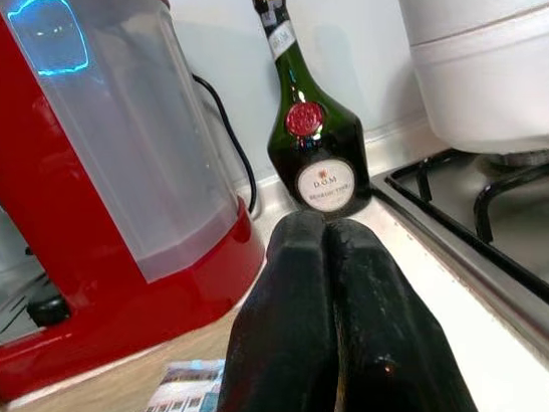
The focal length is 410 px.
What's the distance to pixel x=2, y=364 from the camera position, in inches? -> 12.6 in
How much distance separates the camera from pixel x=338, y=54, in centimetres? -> 47.9 cm
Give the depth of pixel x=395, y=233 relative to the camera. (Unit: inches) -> 14.1 in
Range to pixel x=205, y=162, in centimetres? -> 33.6 cm
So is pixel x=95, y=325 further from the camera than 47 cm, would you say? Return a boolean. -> false
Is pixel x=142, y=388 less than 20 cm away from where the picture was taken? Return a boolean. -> false
